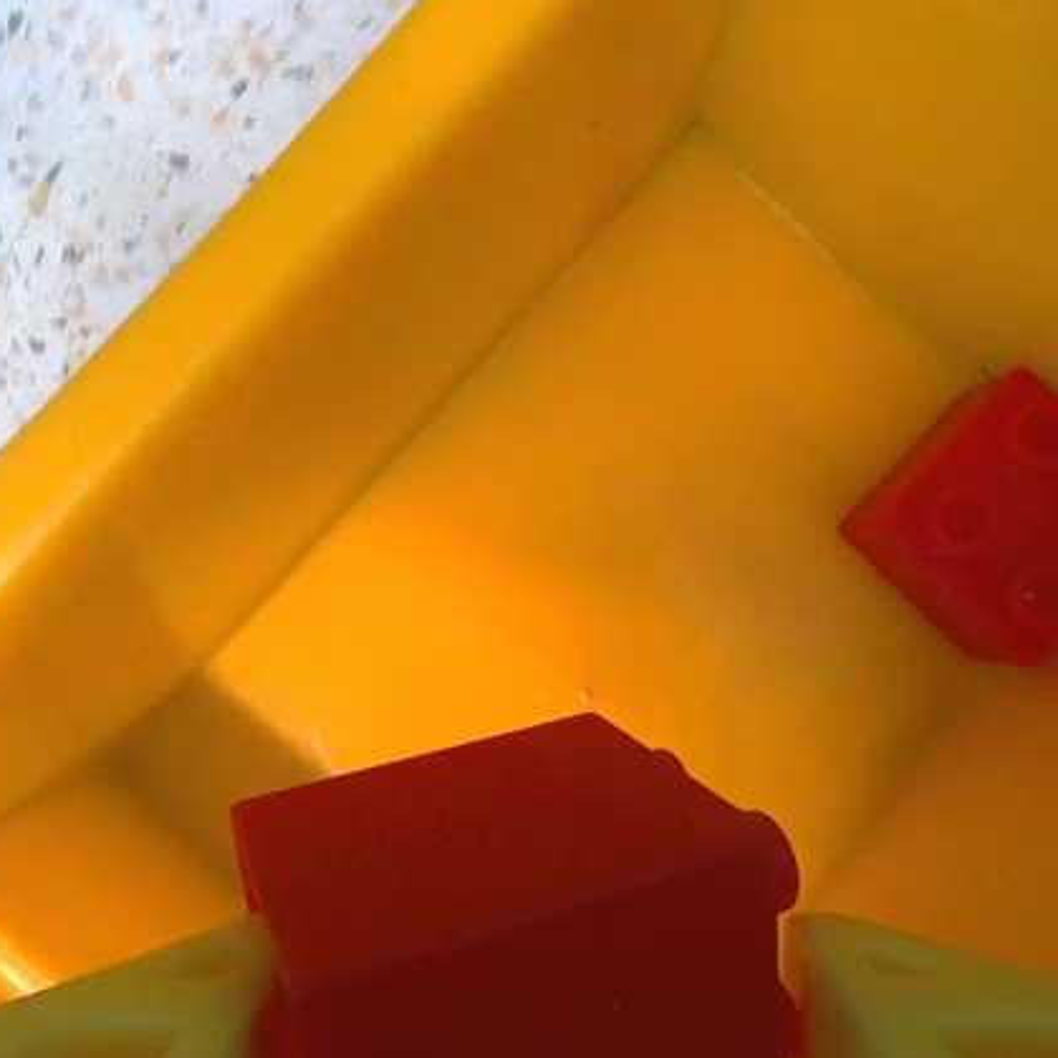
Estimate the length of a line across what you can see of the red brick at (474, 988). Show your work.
Actual size: about 4.1 cm
Edges: (290, 1030), (775, 922)
Size in the image = sqrt((775 - 290)^2 + (1030 - 922)^2) = 497 px
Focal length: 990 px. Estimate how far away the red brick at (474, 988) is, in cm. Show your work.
Depth = focal length * actual size / size in the image = 990 * 4.1 / 497 = 8.2 cm
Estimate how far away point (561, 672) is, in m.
0.162
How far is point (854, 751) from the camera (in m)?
0.162
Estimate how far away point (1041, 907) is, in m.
0.124
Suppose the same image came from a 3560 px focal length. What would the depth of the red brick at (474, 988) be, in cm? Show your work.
Depth = focal length * actual size / size in the image = 3560 * 4.1 / 497 = 29.4 cm
